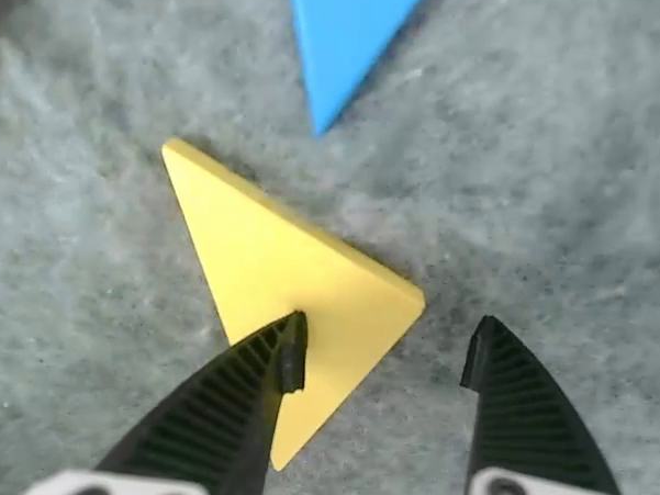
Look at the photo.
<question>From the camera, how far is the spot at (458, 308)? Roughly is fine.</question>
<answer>Looking through the camera, the spot at (458, 308) is about 120 millimeters away.</answer>
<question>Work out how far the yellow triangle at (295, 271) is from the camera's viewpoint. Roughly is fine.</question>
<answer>The camera is separated from the yellow triangle at (295, 271) by 111 millimeters.</answer>
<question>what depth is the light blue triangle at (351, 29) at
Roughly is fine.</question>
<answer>In camera coordinates, the light blue triangle at (351, 29) has a depth of 88 millimeters.</answer>
